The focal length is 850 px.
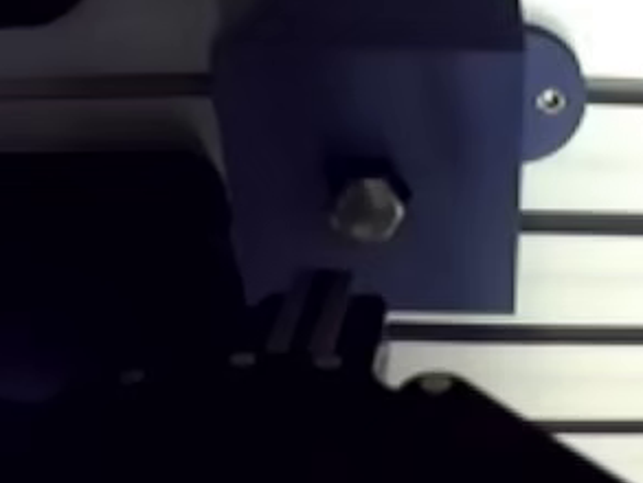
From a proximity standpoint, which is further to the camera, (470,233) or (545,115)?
(545,115)

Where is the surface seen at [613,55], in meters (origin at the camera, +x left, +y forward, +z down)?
(-0.090, 0.247, -0.058)

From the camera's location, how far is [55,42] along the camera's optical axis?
279 millimetres

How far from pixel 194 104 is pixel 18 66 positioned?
0.069 meters

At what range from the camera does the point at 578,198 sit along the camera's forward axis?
27.6 centimetres

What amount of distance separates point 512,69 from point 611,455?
8.62 inches

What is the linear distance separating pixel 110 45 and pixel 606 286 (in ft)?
0.641

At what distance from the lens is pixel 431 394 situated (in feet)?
0.413

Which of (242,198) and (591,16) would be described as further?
(591,16)

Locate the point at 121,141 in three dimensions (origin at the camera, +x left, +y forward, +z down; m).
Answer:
(0.073, 0.297, -0.035)

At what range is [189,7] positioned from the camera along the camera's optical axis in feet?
0.866

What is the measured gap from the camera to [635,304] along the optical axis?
29.5 centimetres

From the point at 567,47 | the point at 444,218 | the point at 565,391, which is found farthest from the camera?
the point at 565,391

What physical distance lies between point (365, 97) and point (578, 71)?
0.273 ft

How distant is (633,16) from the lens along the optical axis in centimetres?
23.9

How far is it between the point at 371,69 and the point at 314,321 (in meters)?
0.067

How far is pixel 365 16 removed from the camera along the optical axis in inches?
8.36

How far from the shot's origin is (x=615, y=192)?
27.2 cm

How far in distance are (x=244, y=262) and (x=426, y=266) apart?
0.159 feet

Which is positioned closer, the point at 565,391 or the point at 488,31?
the point at 488,31

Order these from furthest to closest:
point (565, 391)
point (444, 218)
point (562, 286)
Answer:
point (565, 391)
point (562, 286)
point (444, 218)

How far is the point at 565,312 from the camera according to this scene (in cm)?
30.2

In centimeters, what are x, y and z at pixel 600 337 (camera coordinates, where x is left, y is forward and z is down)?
(-10.7, 31.1, 3.7)
